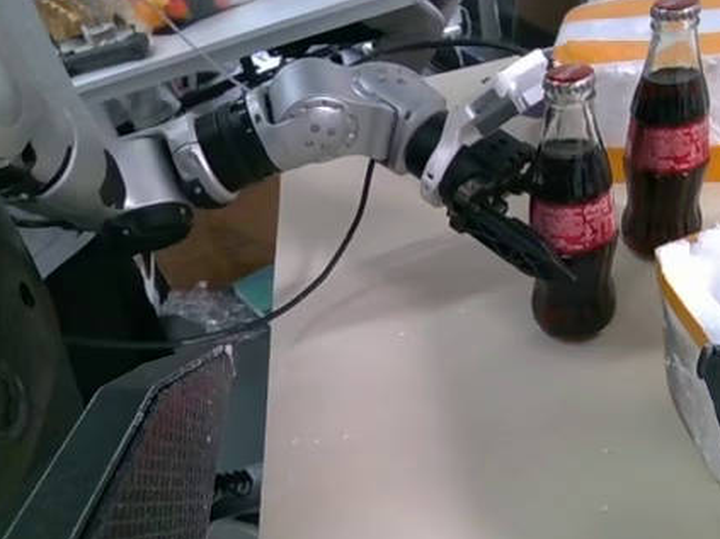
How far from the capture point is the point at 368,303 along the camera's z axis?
0.526 metres

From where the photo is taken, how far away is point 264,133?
458 millimetres

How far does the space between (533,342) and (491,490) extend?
11.8 centimetres

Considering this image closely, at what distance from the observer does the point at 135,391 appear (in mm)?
76

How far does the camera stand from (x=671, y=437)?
36.8 centimetres

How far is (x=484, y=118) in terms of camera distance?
427 mm

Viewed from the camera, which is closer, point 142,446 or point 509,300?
point 142,446

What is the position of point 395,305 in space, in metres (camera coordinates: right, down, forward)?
(0.028, 0.028, 0.516)

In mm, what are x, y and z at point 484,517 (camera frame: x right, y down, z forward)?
(68, 136, 357)

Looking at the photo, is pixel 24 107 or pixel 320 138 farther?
pixel 320 138

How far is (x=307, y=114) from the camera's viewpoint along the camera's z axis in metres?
0.445

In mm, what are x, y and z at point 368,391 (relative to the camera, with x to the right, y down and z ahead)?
(6, 84, 454)

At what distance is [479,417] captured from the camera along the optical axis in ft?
1.353

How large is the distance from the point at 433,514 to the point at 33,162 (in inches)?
11.34

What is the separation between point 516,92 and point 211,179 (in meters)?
0.212

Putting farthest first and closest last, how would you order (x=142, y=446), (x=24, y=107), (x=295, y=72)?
(x=295, y=72)
(x=24, y=107)
(x=142, y=446)

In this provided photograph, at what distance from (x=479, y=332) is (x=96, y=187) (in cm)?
27.0

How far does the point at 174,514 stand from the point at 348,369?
1.320ft

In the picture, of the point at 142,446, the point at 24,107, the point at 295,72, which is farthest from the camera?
the point at 295,72

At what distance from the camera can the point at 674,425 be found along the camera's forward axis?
373mm

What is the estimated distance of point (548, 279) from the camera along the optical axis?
0.416 meters

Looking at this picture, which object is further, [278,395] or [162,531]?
[278,395]

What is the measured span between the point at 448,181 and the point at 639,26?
232 millimetres
